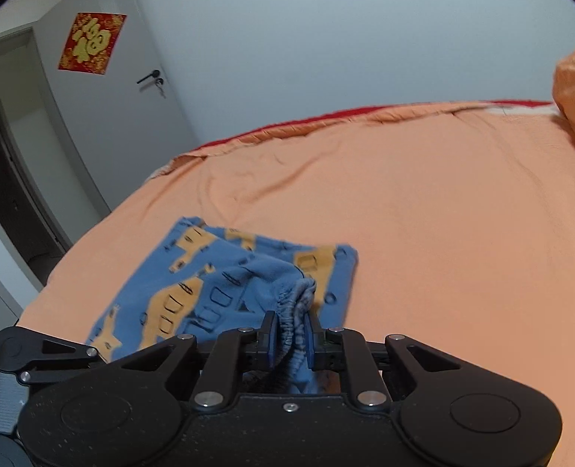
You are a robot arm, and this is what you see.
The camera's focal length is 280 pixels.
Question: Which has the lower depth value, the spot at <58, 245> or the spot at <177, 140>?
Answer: the spot at <177, 140>

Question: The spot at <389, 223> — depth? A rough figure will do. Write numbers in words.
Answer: twenty-four centimetres

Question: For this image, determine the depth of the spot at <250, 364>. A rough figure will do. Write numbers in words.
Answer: nine centimetres

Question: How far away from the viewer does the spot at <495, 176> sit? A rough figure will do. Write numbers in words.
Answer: twenty-four centimetres

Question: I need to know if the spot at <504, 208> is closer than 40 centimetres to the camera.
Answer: yes

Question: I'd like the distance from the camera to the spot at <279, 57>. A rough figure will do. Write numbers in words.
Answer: one hundred thirty-one centimetres

